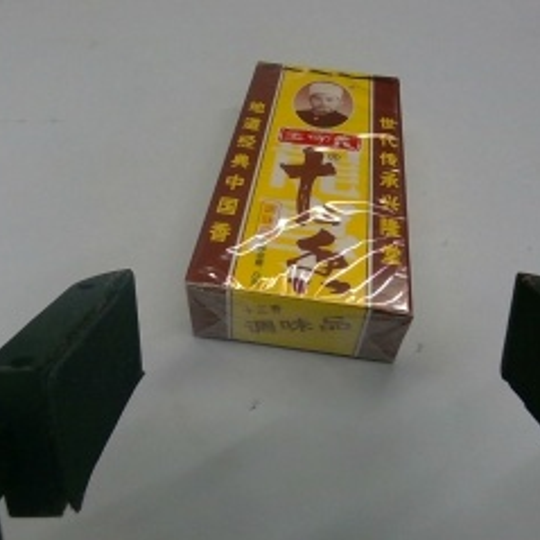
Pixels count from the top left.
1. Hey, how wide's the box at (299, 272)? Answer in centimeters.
Around 5.8 cm, I'd say.
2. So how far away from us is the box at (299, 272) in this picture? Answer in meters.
I'd say 0.130 m.
